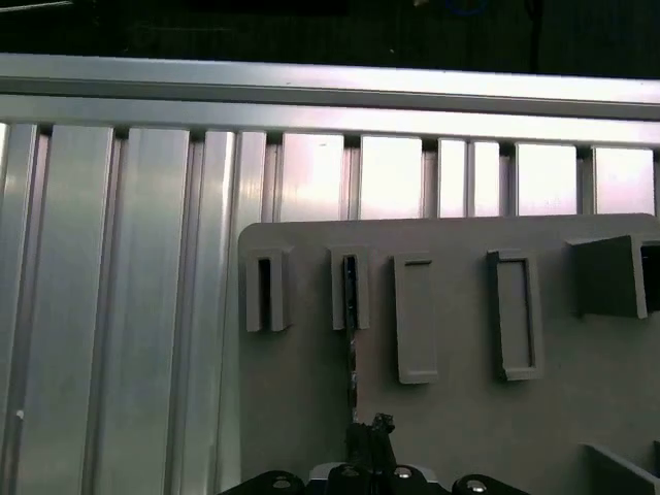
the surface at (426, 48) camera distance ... 1.02 m
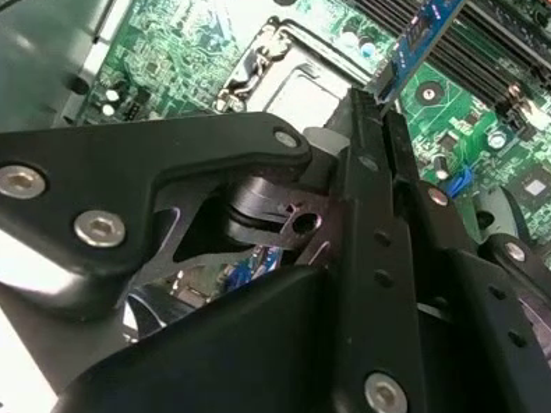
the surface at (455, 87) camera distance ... 0.23 m
